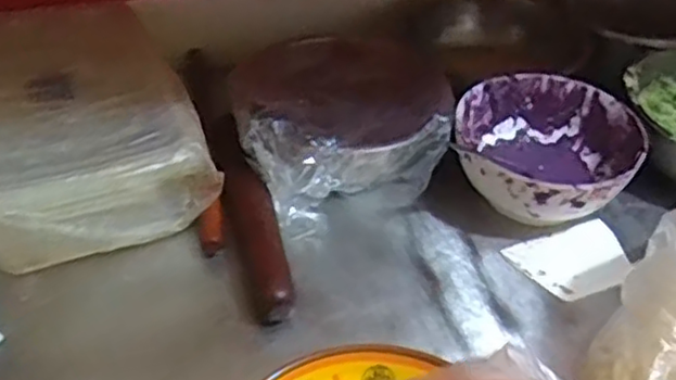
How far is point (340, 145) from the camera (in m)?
0.711
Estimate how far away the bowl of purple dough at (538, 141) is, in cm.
73.5
